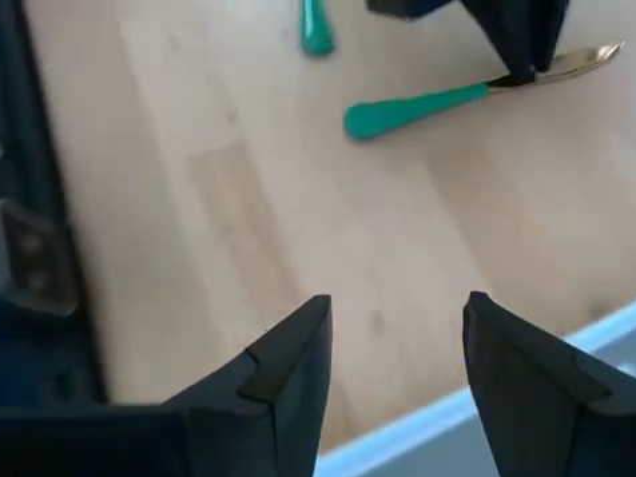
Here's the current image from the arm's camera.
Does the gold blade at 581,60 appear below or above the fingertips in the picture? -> In the picture, the gold blade at 581,60 is above the fingertips.
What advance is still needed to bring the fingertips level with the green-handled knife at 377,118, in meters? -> Around 0.174 m to go.
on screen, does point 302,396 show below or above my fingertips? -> In the image, point 302,396 is below the fingertips.
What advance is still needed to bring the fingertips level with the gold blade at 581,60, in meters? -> Around 0.234 m to go.
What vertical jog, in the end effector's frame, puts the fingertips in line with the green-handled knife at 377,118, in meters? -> Move 0.033 m up.
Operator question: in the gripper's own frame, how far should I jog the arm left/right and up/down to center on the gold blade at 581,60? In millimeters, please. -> It's 142 mm to the right and 68 mm up in the gripper's frame.
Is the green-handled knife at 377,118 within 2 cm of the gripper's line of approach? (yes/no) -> No.
